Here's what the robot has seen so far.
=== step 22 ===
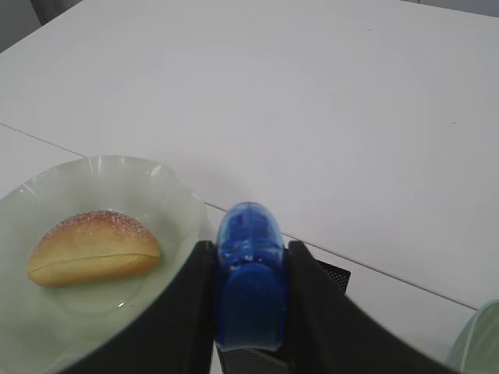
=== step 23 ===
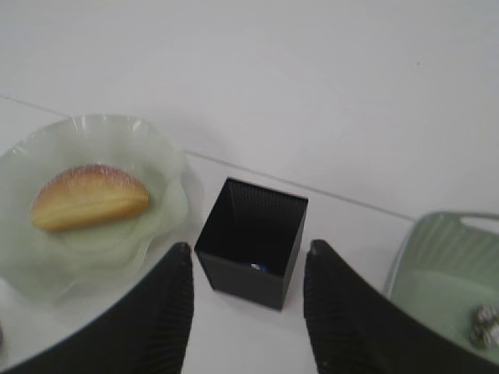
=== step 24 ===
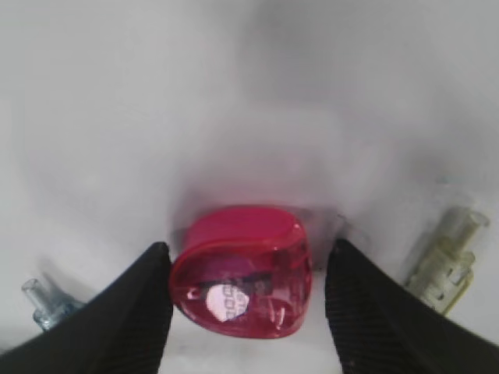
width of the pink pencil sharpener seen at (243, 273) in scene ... 40 mm.
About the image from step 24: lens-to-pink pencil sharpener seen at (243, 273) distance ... 107 mm.
